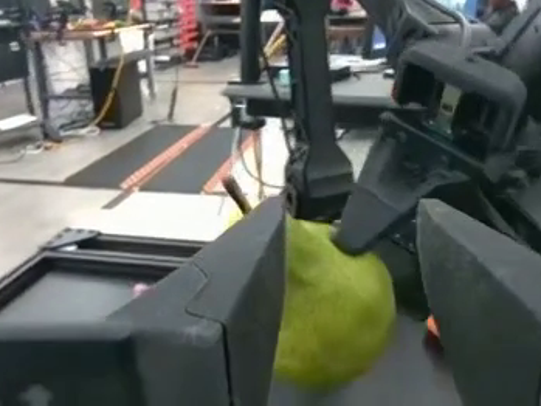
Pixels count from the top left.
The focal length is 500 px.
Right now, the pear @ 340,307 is 11.8 cm from the gripper tips.
